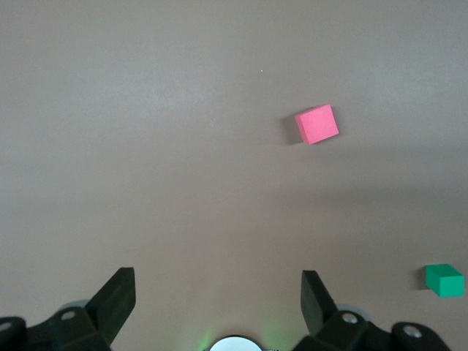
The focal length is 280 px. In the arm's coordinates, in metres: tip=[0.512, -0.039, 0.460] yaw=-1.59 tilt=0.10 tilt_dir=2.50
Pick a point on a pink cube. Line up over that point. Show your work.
Pink cube: at (316, 122)
Going straight down, the gripper lands at: (244, 170)
Gap right in the image ≈ 0.140 m
Gap up in the image ≈ 0.100 m
Image right, in the arm's axes = (cos(yaw), sin(yaw)) = (cos(-1.59), sin(-1.59)) = (-0.019, -1.000)
Image up, in the arm's axes = (-sin(yaw), cos(yaw)) = (1.000, -0.019)
Move = gap right × image right + gap up × image up = 0.140 × (-0.019, -1.000) + 0.100 × (1.000, -0.019) = (0.097, -0.142) m
Goal = tip + move = (0.512, -0.039) + (0.097, -0.142) = (0.609, -0.181) m
Length of the move = √(0.097² + (-0.142)²) = 0.172 m
Lined up already (within 0.02 m)? 0.172 ≥ 0.02, so no
